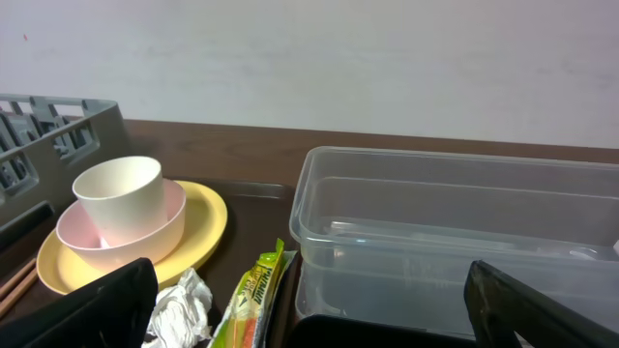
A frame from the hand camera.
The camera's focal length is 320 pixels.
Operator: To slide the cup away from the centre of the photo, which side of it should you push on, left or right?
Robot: right
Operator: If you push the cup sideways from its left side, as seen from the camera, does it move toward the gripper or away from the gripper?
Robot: toward the gripper
